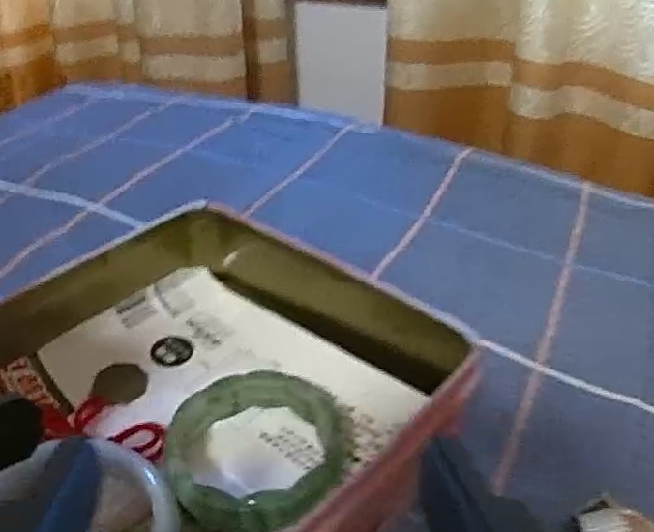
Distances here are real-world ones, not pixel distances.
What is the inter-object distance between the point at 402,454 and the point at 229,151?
30.2 centimetres

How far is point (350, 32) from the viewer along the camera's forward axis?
834 mm

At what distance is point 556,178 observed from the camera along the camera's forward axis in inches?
15.29

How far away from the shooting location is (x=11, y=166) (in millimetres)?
415

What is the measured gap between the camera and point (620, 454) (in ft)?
0.68

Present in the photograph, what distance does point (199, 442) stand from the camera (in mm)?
209

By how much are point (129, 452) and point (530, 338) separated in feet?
0.59

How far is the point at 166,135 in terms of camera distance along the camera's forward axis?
44.5cm

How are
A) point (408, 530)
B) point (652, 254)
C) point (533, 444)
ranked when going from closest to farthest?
point (408, 530) → point (533, 444) → point (652, 254)

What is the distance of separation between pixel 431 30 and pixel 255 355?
58.4cm

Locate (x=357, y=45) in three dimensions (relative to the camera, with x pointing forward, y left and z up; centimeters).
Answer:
(84.1, -5.1, 32.6)

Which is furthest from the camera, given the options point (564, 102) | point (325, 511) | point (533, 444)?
point (564, 102)

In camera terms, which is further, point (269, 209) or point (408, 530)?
point (269, 209)

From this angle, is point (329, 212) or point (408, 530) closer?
point (408, 530)

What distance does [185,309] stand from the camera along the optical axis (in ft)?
0.89

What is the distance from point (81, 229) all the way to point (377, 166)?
0.20 meters

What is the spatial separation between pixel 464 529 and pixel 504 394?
0.506 ft

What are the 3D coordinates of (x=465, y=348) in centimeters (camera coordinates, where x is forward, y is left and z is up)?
(19.3, -4.7, -2.7)

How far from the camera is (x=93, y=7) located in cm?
88.5

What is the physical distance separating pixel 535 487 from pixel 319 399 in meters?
0.09

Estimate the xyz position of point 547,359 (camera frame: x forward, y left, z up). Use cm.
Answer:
(25.1, -9.9, -4.0)

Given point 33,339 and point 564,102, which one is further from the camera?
point 564,102

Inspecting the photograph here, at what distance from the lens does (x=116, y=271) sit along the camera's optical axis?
0.25 m
